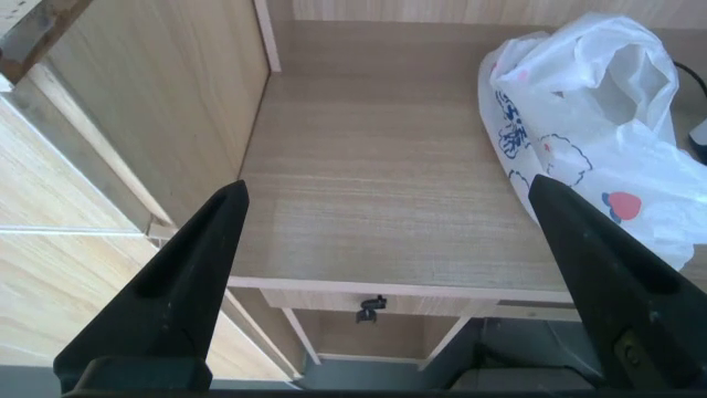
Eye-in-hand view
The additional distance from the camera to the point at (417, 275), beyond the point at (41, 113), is 18.0 centimeters.
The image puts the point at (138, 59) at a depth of 23.7 centimeters.
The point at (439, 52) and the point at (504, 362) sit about 80.1 centimeters from each other.
